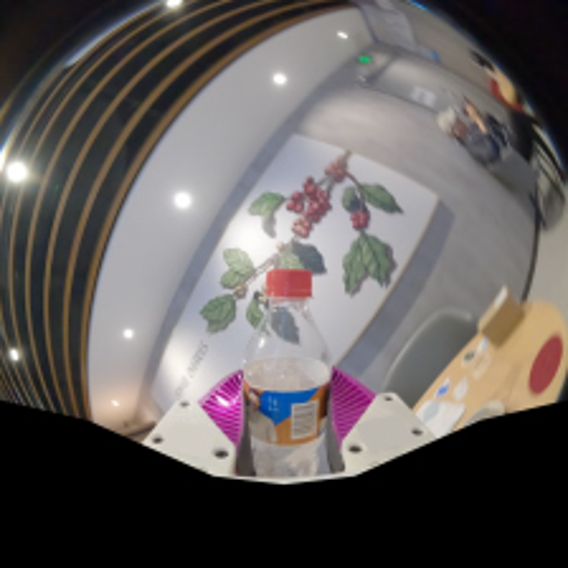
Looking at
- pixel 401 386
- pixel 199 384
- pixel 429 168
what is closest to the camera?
pixel 401 386

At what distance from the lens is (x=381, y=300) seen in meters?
1.202

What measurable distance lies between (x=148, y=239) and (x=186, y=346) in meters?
0.955

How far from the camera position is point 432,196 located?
1.105 m

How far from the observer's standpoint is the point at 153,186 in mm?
1249

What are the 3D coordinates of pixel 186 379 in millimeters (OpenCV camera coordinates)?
(-883, 869, 1730)

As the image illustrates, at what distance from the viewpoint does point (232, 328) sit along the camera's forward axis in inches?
61.86

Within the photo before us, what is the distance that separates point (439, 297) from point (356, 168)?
100.7 cm

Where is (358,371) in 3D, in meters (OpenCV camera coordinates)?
(0.457, 0.542, 1.229)

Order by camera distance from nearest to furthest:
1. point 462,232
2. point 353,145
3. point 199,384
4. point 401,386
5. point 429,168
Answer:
point 401,386 < point 462,232 < point 429,168 < point 353,145 < point 199,384

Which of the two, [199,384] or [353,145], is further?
[199,384]

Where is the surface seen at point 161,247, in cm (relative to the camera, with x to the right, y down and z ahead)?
(-99.8, -28.9, 158.7)

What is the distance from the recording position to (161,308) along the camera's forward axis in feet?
6.277

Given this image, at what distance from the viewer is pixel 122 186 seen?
3.514ft

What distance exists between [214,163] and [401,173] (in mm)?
1393

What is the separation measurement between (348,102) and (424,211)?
49.04 inches

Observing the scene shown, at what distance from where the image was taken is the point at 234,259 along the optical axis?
5.339ft

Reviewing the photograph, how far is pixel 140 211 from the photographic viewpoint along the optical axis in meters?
1.281

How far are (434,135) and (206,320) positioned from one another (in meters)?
2.393

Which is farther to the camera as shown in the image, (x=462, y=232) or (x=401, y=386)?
(x=462, y=232)

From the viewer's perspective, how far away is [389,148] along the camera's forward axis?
126.6 cm

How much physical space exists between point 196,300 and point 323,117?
75.34 inches

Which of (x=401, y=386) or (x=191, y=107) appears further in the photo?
(x=191, y=107)
